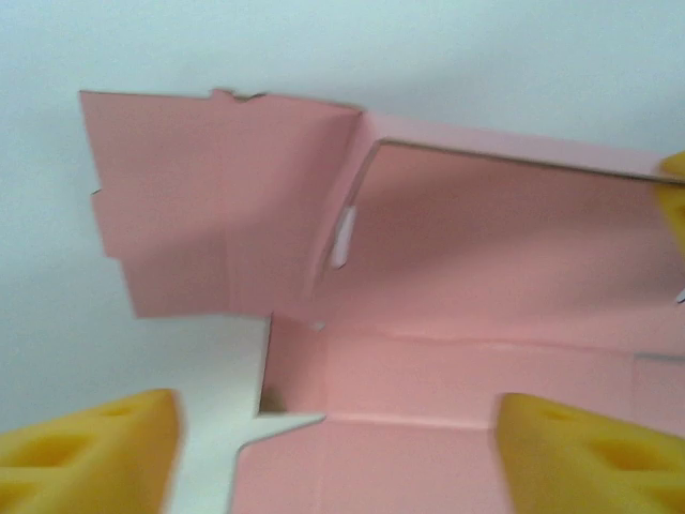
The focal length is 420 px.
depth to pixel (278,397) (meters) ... 0.181
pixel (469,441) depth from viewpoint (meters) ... 0.184
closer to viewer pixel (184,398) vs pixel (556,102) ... pixel (184,398)
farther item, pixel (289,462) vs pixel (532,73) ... pixel (532,73)
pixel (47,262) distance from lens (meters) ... 0.182
